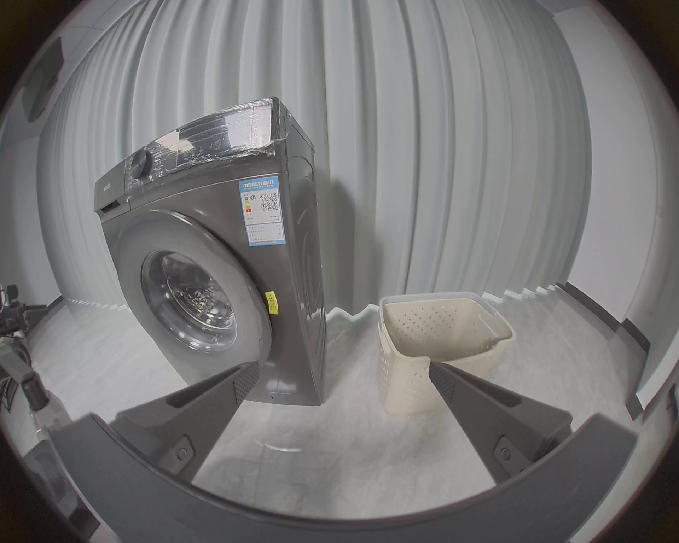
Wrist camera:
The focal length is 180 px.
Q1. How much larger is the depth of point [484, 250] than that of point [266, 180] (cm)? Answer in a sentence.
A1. The difference in camera distance, point [484, 250] minus point [266, 180], is 64.8 cm.

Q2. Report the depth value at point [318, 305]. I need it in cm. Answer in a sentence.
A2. The estimated depth of point [318, 305] from the camera is 61.8 cm.

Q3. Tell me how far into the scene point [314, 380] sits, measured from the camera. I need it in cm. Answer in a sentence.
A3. By my estimate, point [314, 380] is 48.2 cm from the camera.

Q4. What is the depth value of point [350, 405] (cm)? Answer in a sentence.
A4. The distance from the camera to point [350, 405] is 57.5 cm.

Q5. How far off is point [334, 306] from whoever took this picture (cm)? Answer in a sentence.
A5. Relative to the camera, point [334, 306] sits at a depth of 105.3 cm.

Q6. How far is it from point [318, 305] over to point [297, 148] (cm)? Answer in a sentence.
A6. In the real scene, point [318, 305] and point [297, 148] are separated by 46.7 cm, point to point.

